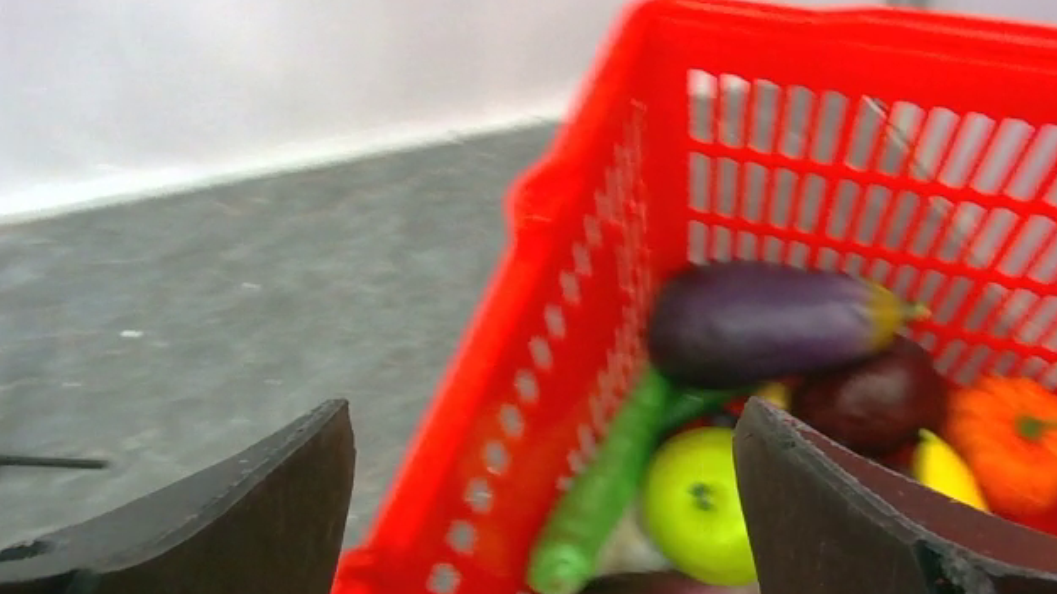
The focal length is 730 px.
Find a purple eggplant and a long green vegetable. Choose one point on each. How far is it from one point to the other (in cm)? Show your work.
Purple eggplant: pixel (768, 320), depth ≈ 39.0 cm
Long green vegetable: pixel (602, 489), depth ≈ 34.9 cm
Gap across the image ≈ 12.2 cm
Depth gap = 39.0 - 34.9 = 4.1 cm
Total distance = sqrt(gap across the image^2 + depth gap^2) = sqrt(12.2^2 + 4.1^2) = 12.9 cm
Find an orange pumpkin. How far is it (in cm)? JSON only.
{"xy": [1022, 439], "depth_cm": 39.5}
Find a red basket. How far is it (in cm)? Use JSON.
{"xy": [920, 49], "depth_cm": 30.3}
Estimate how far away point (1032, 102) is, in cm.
29.4
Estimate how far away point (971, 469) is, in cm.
40.0
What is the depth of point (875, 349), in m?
0.390
